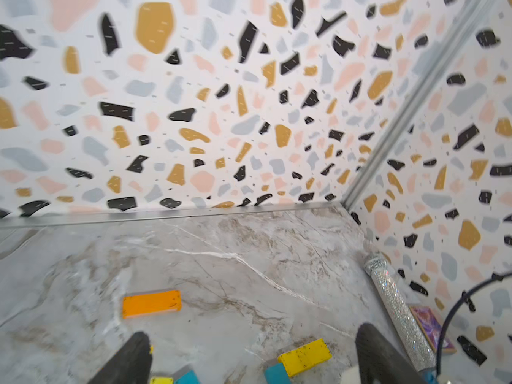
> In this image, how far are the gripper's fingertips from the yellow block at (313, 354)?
Approximately 15.1 inches
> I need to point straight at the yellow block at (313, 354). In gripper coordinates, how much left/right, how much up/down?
4.4 inches to the right, 12.2 inches down
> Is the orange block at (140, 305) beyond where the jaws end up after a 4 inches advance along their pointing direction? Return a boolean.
True
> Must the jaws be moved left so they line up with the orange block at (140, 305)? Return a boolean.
True
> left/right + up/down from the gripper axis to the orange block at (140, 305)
6.2 inches to the left, 8.9 inches down
